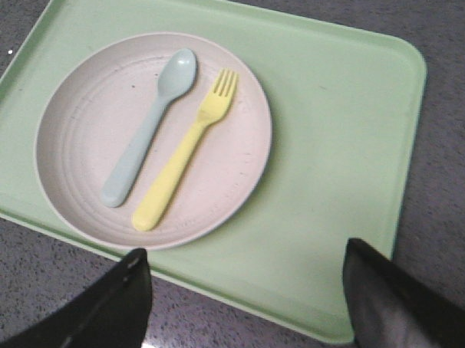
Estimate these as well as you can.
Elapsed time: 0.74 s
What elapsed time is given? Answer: The elapsed time given is 0.74 s.
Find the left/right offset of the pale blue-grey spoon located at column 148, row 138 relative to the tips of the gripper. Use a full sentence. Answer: The left/right gap between the gripper fingers and the pale blue-grey spoon located at column 148, row 138 measures 87 millimeters to the left.
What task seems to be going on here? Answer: Setting or clearing tableware on a tray
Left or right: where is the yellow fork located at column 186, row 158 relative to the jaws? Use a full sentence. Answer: To line up with the yellow fork located at column 186, row 158, the gripper must shift left.
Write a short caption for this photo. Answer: A plate with two pieces of cutlery rests on a pale green tray, with dark gripper fingers below.
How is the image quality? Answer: Slightly soft, with fairly even lighting
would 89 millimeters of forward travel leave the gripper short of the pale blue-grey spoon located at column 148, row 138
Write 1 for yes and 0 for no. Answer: 1
